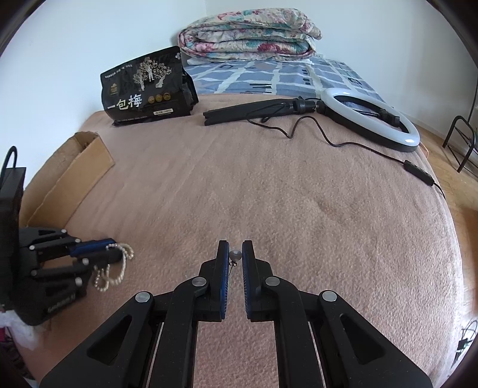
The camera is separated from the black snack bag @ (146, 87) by 301 millimeters.
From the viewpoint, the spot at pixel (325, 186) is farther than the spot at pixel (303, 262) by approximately 49 millimeters.
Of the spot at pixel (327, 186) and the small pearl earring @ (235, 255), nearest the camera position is the small pearl earring @ (235, 255).
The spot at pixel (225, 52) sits 736 millimeters from the camera.
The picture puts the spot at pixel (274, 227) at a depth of 168 millimeters.
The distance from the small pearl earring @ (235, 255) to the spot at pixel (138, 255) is 102 millimeters.
